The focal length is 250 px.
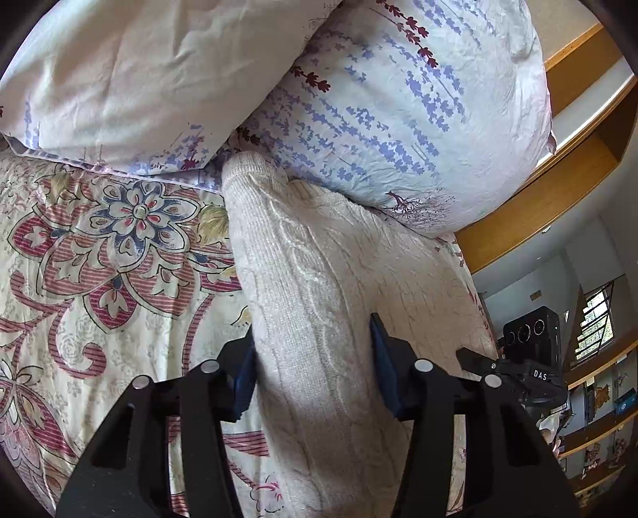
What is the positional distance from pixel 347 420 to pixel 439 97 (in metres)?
0.221

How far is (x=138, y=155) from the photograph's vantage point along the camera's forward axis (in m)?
0.101

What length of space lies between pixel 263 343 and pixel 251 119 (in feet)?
0.514

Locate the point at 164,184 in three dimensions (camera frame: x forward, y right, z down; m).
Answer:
(0.131, -0.100, -0.050)

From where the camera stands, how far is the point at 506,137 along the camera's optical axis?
18.2cm

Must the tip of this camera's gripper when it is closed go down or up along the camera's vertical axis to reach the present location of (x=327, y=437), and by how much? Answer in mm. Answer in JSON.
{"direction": "down", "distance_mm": 31}

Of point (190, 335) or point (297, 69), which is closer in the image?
point (190, 335)

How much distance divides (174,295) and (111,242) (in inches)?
1.88

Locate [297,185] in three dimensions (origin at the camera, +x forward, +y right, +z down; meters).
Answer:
(0.190, -0.017, -0.061)

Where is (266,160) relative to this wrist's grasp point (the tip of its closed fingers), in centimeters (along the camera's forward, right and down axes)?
(3.0, -3.6, -10.5)

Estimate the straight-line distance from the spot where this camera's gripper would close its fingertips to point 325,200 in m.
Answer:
0.109

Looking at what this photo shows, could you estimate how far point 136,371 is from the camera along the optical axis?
3.08 inches

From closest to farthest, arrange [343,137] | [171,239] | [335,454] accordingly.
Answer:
[335,454], [171,239], [343,137]

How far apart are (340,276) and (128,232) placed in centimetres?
11.9

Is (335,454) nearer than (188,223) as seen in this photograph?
Yes

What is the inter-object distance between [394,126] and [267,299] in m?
0.164

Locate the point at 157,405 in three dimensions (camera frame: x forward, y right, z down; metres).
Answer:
(0.058, -0.053, 0.048)

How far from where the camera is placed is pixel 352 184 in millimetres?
218

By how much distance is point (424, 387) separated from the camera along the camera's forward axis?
0.066 meters

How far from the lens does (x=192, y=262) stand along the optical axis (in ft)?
0.411

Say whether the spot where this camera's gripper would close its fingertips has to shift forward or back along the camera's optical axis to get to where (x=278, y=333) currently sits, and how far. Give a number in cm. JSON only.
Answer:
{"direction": "back", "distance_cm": 3.8}

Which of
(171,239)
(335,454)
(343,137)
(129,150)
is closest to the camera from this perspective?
(335,454)

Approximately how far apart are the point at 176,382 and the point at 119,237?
8.6 centimetres

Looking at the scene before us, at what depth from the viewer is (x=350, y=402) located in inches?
3.19

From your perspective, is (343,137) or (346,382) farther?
(343,137)

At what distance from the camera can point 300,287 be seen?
0.102m

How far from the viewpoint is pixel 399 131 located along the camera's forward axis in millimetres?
173
